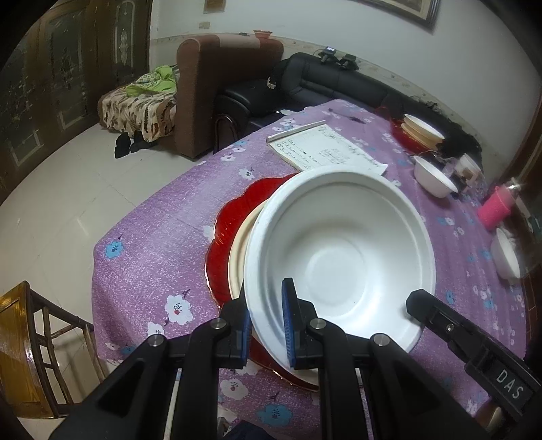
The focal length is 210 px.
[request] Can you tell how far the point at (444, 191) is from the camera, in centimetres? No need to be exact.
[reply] 31 cm or so.
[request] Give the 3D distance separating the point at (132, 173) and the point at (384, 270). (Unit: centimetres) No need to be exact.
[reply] That's roughly 163 cm.
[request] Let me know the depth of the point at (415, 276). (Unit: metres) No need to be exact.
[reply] About 0.12 m.
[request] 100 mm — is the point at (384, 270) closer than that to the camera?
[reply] No.
